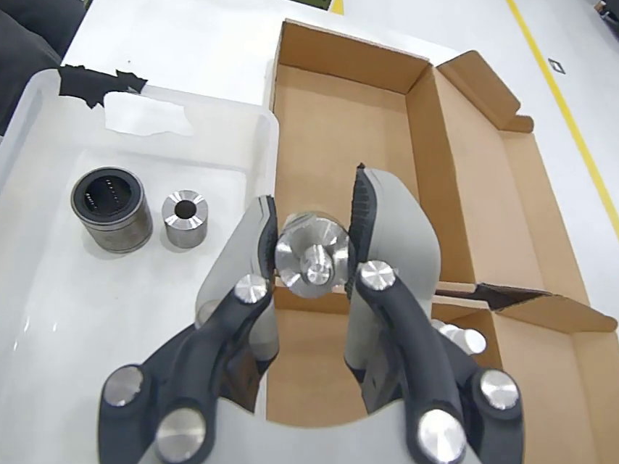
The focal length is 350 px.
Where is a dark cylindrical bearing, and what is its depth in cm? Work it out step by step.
Pixel: (108, 199)
Opposite edges: (89, 172), (142, 245)
Size in pixels = √((142 − 89)² + (245 − 172)²) = 90 px
Actual size ≈ 7.8 cm
Depth = focal length × actual size / size in pixels = 350 × 7.8 / 90 = 30.3 cm
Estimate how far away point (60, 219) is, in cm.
31.5
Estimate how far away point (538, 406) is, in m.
0.325
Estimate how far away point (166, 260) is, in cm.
32.9
